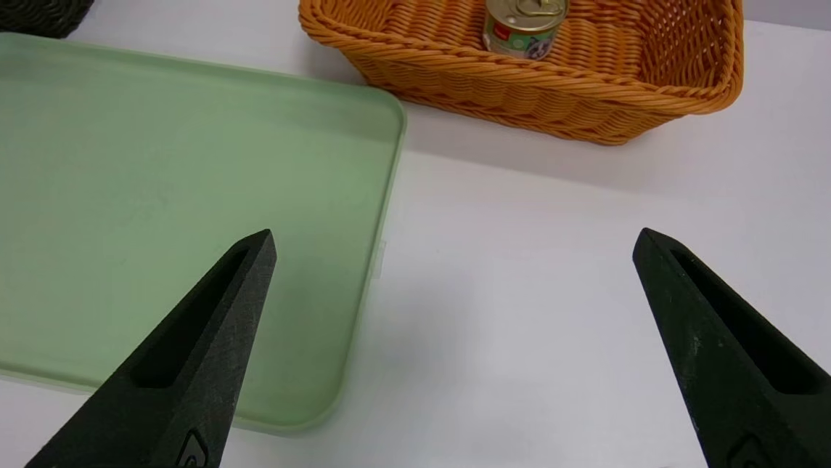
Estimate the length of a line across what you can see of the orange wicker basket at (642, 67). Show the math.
Real size ≈ 26.1 cm
Edges: (361, 72), (742, 72)
Size in pixels = 742 - 361 = 381 px
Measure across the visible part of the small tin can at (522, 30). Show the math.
Real size ≈ 5.8 cm
Edges: (483, 30), (557, 30)
Size in pixels = 557 - 483 = 74 px
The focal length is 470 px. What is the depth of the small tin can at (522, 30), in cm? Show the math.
Depth = focal length · real size / size in pixels = 470 · 5.8 / 74 = 36.8 cm
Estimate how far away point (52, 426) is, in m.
0.286
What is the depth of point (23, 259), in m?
0.329
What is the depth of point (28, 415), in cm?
28.8
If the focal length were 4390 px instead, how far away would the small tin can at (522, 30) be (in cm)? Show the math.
Depth = focal length · real size / size in pixels = 4390 · 5.8 / 74 = 344.1 cm
